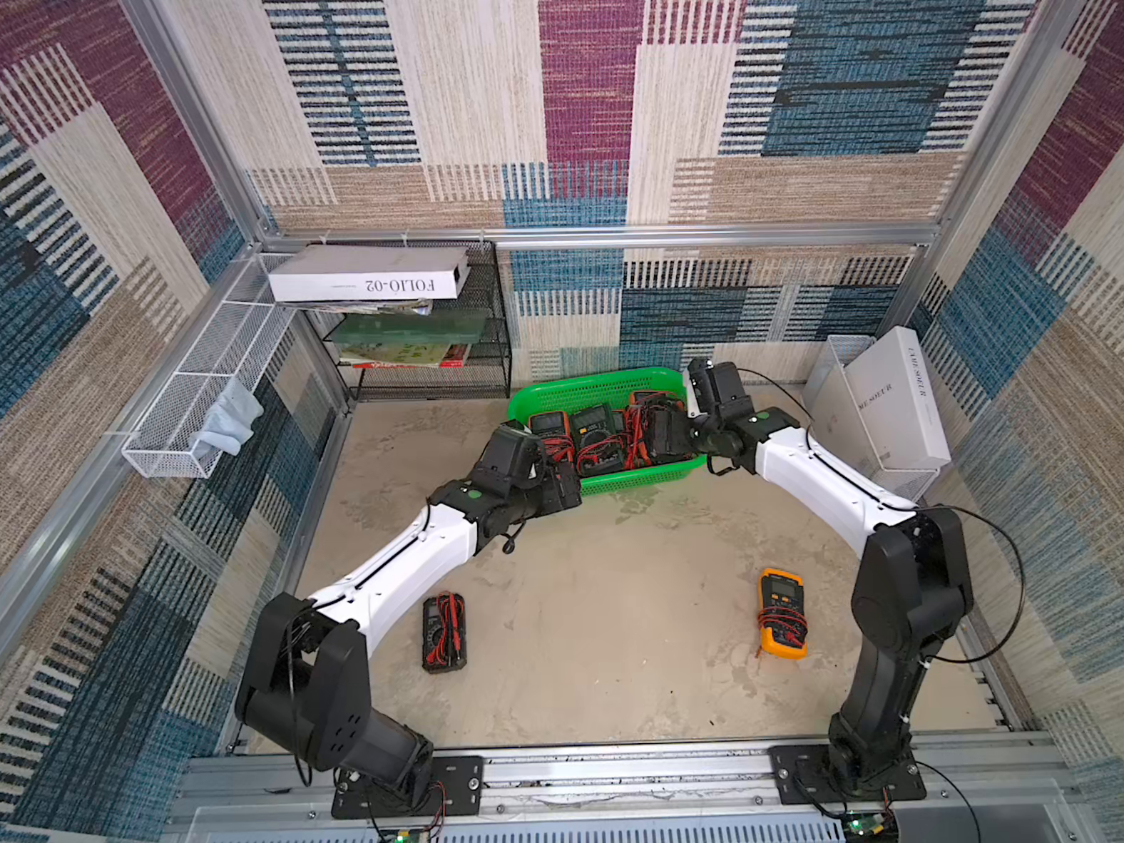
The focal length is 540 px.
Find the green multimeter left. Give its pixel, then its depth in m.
(598, 452), 0.999 m
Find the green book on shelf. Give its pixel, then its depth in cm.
(388, 327), 101.0 cm
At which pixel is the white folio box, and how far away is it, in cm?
(375, 272), 82.2 cm
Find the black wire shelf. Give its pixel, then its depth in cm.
(458, 346), 106.6 cm
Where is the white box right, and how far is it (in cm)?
(892, 381), 95.5 cm
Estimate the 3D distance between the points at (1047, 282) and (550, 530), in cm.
85.0
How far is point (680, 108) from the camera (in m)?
0.811
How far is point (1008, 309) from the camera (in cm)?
83.6
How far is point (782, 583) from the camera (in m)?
0.908
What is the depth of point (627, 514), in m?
1.032
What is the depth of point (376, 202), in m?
0.913
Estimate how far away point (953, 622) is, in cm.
52.4
